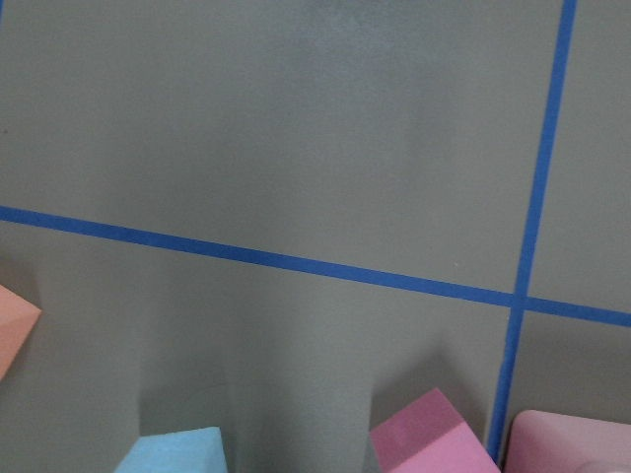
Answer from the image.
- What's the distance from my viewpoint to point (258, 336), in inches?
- approx. 13.0 inches
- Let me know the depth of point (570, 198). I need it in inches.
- approx. 12.9 inches
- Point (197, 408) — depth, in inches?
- approx. 13.0 inches
